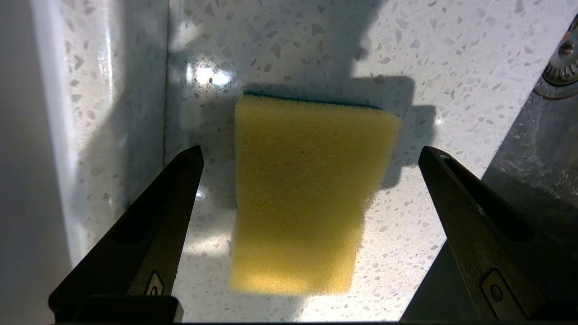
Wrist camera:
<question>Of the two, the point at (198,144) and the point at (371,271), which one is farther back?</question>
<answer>point at (371,271)</answer>
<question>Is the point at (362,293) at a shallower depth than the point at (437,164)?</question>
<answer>No.</answer>
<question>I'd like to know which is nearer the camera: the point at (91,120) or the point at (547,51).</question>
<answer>point at (91,120)</answer>
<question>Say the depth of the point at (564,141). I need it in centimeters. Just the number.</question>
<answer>40.5</answer>
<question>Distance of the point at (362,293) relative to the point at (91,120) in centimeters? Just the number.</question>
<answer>15.7</answer>
